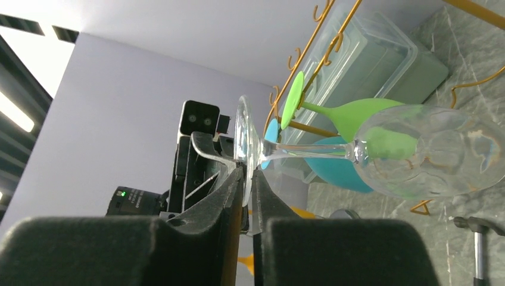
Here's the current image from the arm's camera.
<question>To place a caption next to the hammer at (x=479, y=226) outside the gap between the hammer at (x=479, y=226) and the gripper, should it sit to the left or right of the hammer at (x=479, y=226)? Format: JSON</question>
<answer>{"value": "right"}</answer>
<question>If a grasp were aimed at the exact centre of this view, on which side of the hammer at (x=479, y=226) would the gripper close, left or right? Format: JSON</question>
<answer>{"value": "left"}</answer>
